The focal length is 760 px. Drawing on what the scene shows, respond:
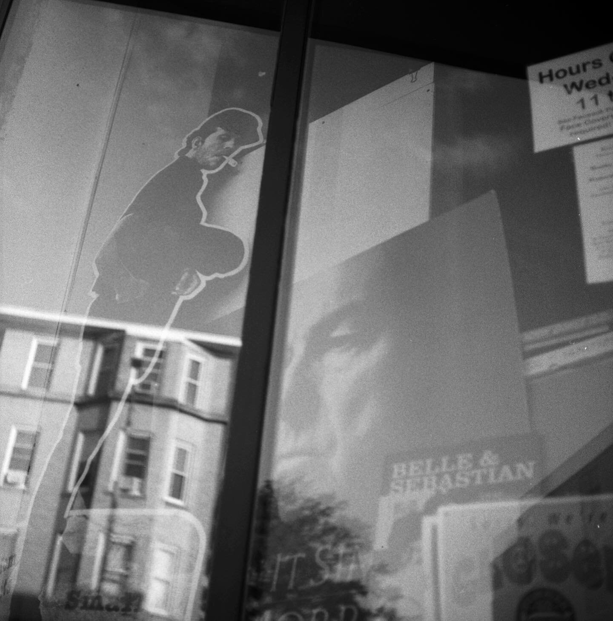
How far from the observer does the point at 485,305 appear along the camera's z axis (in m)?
1.57

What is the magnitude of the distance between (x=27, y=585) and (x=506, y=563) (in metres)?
0.85

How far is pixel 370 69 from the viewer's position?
191cm

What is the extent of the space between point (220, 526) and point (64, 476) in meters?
0.34

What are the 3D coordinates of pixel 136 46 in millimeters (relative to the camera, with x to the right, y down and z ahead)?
(-436, -679, 1964)

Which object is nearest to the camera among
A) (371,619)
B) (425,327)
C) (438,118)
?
(371,619)

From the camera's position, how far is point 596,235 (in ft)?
5.46

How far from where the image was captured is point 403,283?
160 centimetres

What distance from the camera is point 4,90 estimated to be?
1860 mm

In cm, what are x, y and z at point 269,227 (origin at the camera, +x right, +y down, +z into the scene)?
(-8, -17, 158)

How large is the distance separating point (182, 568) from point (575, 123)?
4.37ft

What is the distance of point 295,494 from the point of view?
4.52 feet

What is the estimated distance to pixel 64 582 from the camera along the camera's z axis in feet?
4.42

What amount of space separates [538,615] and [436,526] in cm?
22

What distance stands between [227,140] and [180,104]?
0.58 ft

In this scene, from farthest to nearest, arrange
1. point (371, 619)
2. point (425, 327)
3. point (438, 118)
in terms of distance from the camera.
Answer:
point (438, 118), point (425, 327), point (371, 619)

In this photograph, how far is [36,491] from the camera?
56.6 inches

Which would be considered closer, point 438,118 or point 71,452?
point 71,452

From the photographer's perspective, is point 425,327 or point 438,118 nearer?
point 425,327

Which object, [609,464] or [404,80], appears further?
[404,80]

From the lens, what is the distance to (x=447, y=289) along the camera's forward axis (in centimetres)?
160

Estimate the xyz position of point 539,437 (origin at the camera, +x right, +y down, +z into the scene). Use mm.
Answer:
(435, 236, 1424)

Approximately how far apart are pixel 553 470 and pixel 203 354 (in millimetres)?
691
